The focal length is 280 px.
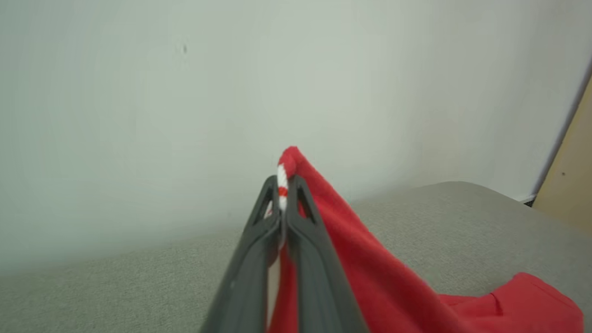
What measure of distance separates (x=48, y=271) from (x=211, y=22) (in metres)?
0.37

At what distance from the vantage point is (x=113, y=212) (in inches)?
16.30

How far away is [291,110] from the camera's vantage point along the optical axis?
500mm

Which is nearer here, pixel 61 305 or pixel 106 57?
pixel 61 305

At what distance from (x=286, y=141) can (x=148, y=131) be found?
9.37 inches

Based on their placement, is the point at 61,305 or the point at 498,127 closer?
the point at 61,305

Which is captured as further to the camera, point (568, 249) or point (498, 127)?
point (498, 127)

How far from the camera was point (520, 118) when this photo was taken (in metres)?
0.90

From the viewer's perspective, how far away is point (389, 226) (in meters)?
0.41

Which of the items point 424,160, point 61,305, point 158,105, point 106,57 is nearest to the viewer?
point 61,305

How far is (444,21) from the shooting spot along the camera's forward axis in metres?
0.59

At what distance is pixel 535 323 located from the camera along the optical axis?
24.3cm

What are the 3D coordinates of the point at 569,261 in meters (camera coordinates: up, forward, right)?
(-0.132, 0.390, 0.382)

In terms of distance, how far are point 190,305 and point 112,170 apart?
26.2 cm

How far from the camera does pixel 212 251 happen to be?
0.32m

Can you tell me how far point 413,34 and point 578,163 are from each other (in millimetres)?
965

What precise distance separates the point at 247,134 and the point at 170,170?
14.0 cm

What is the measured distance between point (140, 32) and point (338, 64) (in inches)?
13.14

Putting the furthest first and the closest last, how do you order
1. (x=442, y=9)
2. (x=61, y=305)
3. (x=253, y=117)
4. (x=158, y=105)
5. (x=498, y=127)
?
1. (x=498, y=127)
2. (x=442, y=9)
3. (x=253, y=117)
4. (x=158, y=105)
5. (x=61, y=305)

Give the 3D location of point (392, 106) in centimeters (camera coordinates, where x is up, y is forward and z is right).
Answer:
(13.3, 61.6, 21.2)

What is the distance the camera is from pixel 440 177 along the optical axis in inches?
31.35

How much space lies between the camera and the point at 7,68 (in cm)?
29.2

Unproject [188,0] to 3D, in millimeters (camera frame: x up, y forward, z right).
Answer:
(233, 361, -150)
